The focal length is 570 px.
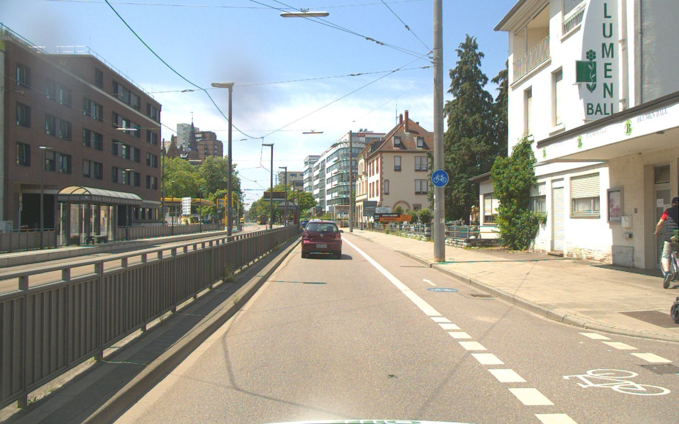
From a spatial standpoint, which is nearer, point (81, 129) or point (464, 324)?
point (464, 324)

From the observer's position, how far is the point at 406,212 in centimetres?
7484

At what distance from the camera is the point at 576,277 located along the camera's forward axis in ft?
47.3

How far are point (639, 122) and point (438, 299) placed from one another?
5502 millimetres

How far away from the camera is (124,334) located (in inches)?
242

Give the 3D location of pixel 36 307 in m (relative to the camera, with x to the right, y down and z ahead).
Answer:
(-2.30, 0.70, 4.27)

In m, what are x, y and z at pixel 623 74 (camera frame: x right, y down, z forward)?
(8.13, -3.75, 16.70)

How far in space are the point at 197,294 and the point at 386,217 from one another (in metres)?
63.3

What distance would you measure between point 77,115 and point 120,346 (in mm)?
53925

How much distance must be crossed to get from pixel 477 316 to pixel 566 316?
1394mm

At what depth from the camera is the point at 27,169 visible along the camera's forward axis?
1761 inches

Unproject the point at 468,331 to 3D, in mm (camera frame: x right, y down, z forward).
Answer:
(1731, 1639, 8001)

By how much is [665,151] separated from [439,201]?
1214 inches

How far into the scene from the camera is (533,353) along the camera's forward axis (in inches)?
258

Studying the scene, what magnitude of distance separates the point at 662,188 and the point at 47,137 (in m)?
47.2

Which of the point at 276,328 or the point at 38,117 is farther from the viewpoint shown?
the point at 38,117

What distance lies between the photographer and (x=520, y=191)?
80.6 feet

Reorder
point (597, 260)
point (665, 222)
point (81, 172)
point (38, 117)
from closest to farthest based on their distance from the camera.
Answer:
1. point (665, 222)
2. point (597, 260)
3. point (38, 117)
4. point (81, 172)

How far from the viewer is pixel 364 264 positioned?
20982 mm

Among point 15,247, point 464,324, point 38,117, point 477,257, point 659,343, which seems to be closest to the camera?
point 659,343

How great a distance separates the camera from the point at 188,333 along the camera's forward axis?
7032mm

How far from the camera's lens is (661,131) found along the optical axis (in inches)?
441

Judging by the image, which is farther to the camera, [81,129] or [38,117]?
[81,129]
